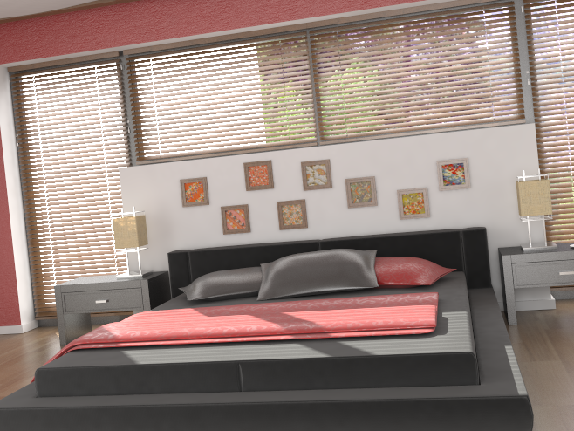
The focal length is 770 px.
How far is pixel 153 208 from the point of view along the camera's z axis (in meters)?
5.60

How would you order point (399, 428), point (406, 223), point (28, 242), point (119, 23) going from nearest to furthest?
1. point (399, 428)
2. point (406, 223)
3. point (119, 23)
4. point (28, 242)

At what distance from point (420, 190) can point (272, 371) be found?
7.95ft

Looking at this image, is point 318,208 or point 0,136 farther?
point 0,136

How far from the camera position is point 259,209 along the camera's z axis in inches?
214

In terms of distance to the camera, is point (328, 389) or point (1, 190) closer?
point (328, 389)

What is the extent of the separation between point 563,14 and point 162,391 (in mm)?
3763

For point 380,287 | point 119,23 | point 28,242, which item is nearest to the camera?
point 380,287

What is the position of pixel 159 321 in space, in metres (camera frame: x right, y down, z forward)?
(-0.65, 0.53, 3.90)

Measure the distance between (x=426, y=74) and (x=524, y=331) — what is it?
1.94 meters

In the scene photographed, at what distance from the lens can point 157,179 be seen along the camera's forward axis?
5575 millimetres

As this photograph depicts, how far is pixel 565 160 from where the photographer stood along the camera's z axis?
5.25 metres

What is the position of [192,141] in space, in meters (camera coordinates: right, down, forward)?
(-0.72, -0.56, 5.86)

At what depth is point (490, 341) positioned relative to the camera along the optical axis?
3.59 metres

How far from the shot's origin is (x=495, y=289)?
5.15 m

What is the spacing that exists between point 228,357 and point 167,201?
8.30ft

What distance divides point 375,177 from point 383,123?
459 mm

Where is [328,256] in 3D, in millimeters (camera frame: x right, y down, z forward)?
(247, 242, 4663)

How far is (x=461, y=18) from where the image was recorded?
5391 mm

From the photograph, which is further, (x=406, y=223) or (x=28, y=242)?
(x=28, y=242)

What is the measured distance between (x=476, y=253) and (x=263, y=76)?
1.98 m

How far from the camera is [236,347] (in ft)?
11.1

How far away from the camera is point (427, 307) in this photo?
362 cm
